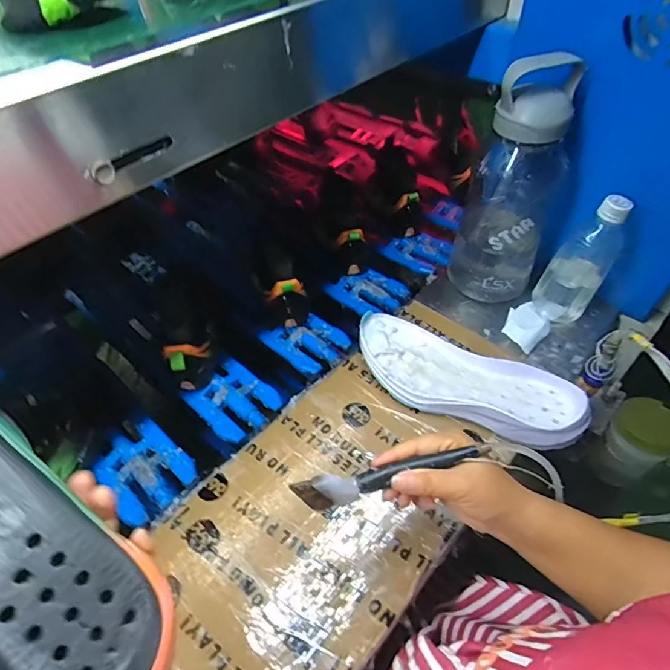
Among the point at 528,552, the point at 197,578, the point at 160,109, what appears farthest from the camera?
the point at 160,109

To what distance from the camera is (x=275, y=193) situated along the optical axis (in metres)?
1.030

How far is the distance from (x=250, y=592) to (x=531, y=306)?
1.709 ft

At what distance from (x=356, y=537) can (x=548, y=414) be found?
25.5 centimetres

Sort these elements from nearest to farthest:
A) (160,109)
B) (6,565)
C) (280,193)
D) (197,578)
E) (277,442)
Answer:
(6,565) < (197,578) < (277,442) < (160,109) < (280,193)

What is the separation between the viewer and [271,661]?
384 millimetres

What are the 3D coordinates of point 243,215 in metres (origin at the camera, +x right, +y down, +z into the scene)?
(-0.230, -0.300, 1.118)

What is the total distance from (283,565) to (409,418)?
0.214 metres

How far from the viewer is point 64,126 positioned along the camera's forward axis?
2.220ft

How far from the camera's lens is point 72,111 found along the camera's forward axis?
0.668 meters

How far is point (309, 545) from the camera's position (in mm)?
446

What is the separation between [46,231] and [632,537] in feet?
2.661

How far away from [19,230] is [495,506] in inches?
27.63

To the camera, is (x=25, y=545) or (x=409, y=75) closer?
(x=25, y=545)

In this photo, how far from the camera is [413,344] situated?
0.585 metres

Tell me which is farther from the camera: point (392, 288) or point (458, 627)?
point (392, 288)

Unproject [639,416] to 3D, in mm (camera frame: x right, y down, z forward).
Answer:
(403, 109, 590)

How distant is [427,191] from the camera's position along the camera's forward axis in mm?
1016

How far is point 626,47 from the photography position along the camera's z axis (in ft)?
1.656

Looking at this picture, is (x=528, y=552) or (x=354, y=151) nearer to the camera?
(x=528, y=552)

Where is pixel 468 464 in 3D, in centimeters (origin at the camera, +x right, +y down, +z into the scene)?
(10.7, 10.4, 35.6)

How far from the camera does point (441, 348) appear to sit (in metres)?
0.584

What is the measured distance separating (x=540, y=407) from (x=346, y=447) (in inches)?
9.03
